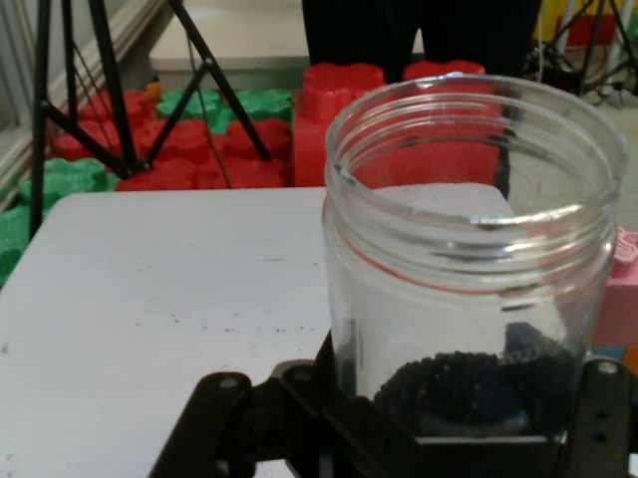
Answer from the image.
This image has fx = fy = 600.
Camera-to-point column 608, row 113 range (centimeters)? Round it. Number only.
227
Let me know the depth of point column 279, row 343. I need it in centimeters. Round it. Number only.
59
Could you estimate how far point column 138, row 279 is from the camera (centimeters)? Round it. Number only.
68
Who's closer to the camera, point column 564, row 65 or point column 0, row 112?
point column 0, row 112
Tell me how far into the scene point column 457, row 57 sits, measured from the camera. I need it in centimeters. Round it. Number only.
93
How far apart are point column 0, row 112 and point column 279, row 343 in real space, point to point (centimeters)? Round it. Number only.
76
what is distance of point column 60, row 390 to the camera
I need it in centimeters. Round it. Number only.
55
